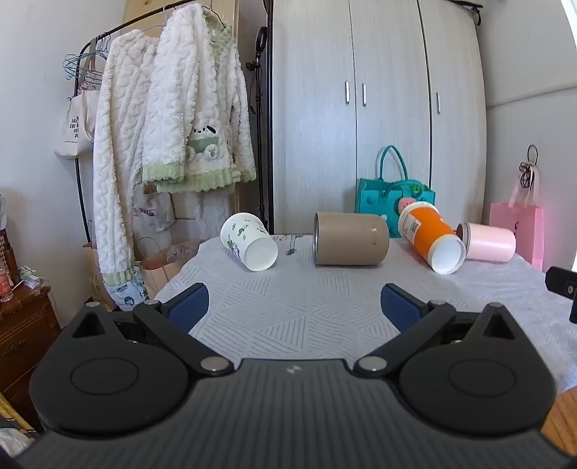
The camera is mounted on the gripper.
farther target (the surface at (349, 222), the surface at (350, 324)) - the surface at (349, 222)
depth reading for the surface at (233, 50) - 87.4 cm
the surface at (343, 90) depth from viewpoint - 99.5 cm
